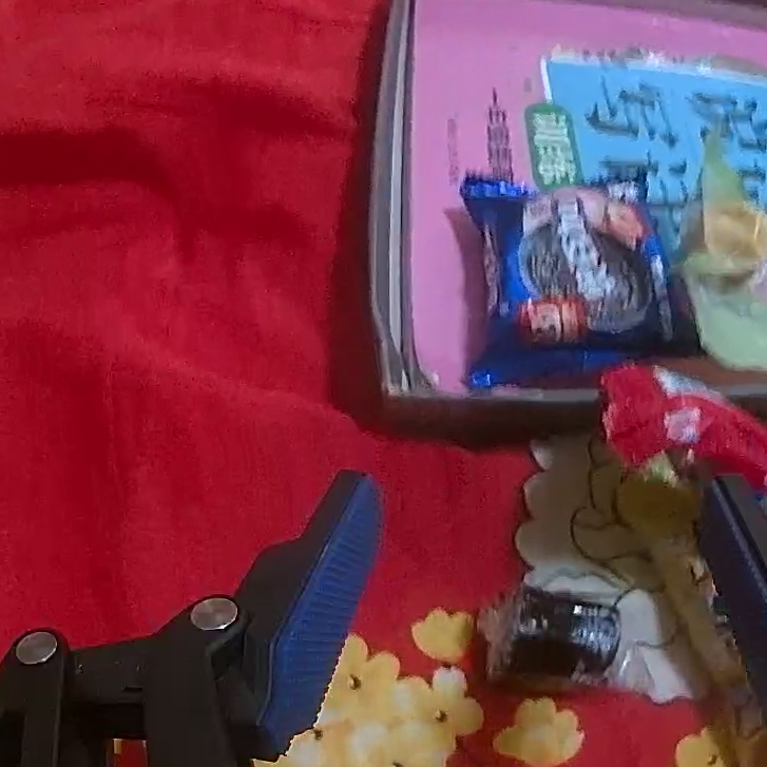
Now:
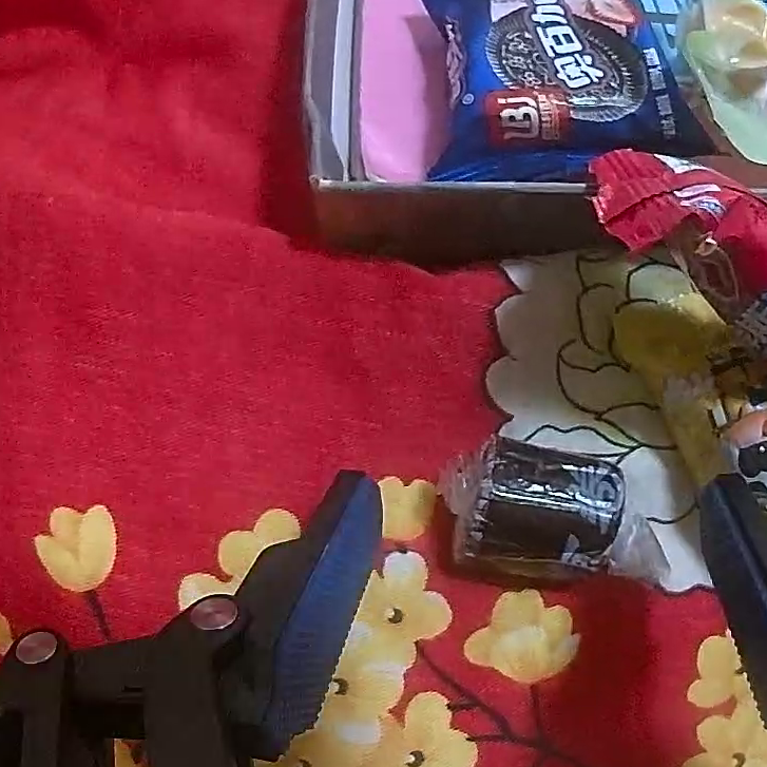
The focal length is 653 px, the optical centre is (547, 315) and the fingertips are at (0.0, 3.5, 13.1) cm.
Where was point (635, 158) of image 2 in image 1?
[637, 377]
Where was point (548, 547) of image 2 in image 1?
[561, 668]
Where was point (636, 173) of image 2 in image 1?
[637, 393]
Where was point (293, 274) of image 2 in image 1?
[361, 453]
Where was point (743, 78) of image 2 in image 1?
[734, 277]
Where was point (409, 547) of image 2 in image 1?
[452, 664]
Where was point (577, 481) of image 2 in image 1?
[584, 621]
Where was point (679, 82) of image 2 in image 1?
[679, 286]
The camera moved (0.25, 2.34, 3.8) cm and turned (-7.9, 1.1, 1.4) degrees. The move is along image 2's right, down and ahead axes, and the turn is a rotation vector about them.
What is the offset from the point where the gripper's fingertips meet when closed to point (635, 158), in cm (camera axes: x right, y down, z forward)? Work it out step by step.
Same point in image 1: (637, 377)
Lens distortion: small
With the camera's turn undone = (637, 377) rotated by (7.9, -1.1, -1.4) degrees = (624, 285)
Disparity in y = 285 - 158 = 127 px
Pixels from centre = 285 - 315 = -30 px
Depth = (focal length * move down - pixels from centre * move ahead) / disparity = (653 * 2.34 - (-30) * 3.8) / 127 = (1528.02 - (-114)) / 127 = 1642.02 / 127 = 12.9 cm
Right of the camera = (x - centre x) * depth / focal length = (635 - 547) * 12.9 / 653 = 1.7 cm
Down from the camera = (y - centre y) * depth / focal length = (158 - 315) * 12.9 / 653 = -3.1 cm
Offset = (right, down, depth) - fingertips = (1.7, -3.1, 12.9) - (0.0, 3.5, 13.1) = (1.7, -6.6, -0.2) cm
Would the fingertips close on that exact spot? no
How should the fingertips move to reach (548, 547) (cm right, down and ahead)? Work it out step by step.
Same point in image 1: (561, 668)
Lens distortion: too large to triangulate
Estimated depth: about 12.0 cm
Right of the camera = (x - centre x) * depth / focal length = (548 - 547) * 12.0 / 653 = 0.0 cm
Down from the camera = (y - centre y) * depth / focal length = (547 - 315) * 12.0 / 653 = 4.3 cm
Offset = (right, down, depth) - fingertips = (0.0, 4.3, 12.0) - (0.0, 3.5, 13.1) = (0.0, 0.8, -1.1) cm
Would the fingertips close on that exact spot? yes
